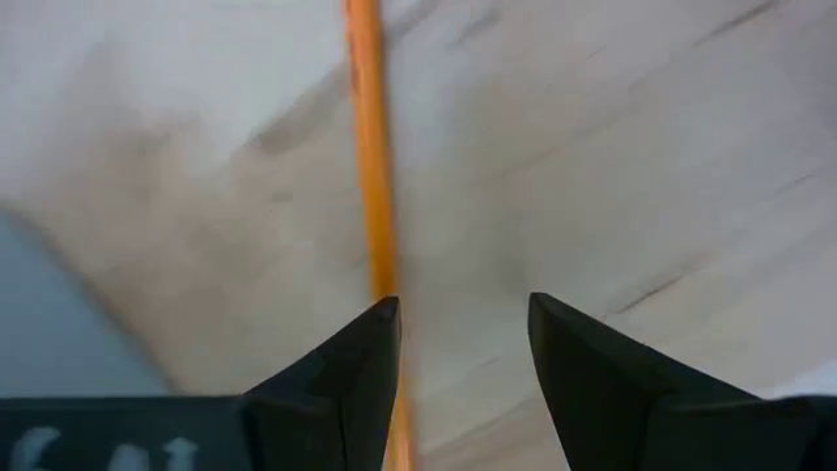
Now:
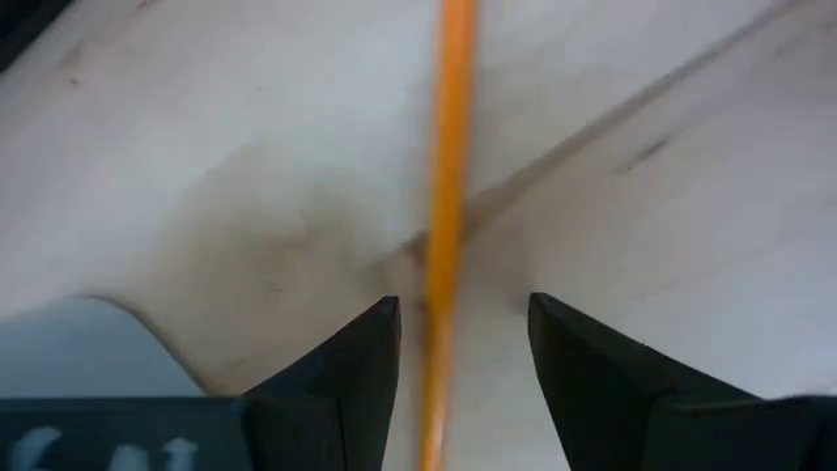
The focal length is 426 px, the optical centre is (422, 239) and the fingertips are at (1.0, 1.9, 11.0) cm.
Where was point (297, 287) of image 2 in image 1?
[161, 186]
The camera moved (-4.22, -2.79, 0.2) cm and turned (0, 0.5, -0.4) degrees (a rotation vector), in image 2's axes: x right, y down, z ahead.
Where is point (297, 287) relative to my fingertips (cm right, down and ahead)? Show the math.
Match in image 1: (161, 186)
Lens distortion: small
Without the rotation = (161, 186) rotated by (0, -0.5, 0.4) degrees = (156, 184)
Disparity in x = 156 − 297 = -141 px
Pixels from centre = 156 − 422 = -266 px
Depth = (focal length × move right − pixels from centre × move ahead) / disparity = (426 × (-4.22) − (-266) × 0.2) / (-141) = (-1797.72 − (-53.2)) / (-141) = -1744.52 / (-141) = 12.4 cm
Right of the camera = (x − centre x) × depth / focal length = (297 − 422) × 12.4 / 426 = -3.6 cm
Down from the camera = (y − centre y) × depth / focal length = (287 − 239) × 12.4 / 426 = 1.4 cm
From the fingertips = (right, down, depth) − fingertips = (-3.6, 1.4, 12.4) − (1.0, 1.9, 11.0) = (-4.6, -0.5, 1.4) cm
Between the fingers? no
